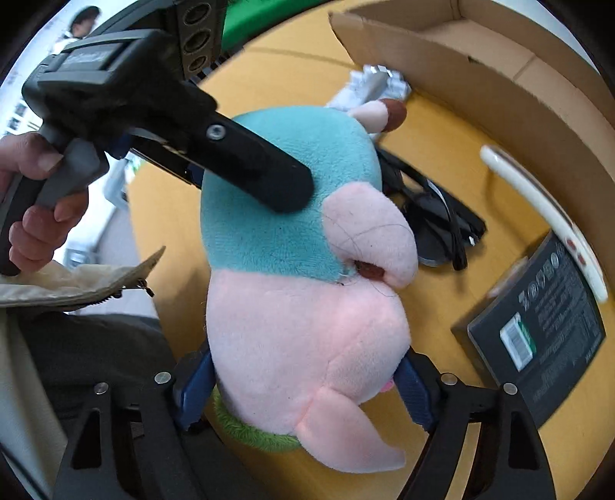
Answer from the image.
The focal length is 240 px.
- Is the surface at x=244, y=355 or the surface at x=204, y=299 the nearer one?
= surface at x=244, y=355
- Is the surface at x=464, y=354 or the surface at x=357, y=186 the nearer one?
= surface at x=357, y=186
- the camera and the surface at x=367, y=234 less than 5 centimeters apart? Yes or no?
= no
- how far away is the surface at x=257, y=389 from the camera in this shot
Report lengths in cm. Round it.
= 8
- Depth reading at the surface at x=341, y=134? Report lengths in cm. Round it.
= 8
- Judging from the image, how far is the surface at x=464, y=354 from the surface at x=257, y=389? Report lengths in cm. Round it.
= 14
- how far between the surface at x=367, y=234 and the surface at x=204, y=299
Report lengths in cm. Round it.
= 18
